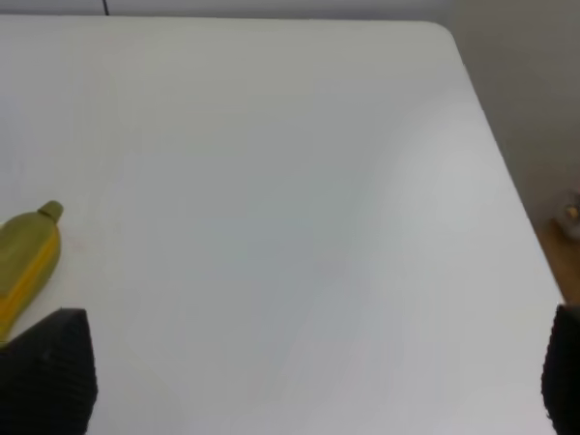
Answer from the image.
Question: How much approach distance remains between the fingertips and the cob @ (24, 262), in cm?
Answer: ~26.2 centimetres

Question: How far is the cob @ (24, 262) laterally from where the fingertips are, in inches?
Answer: left: 7.8 inches

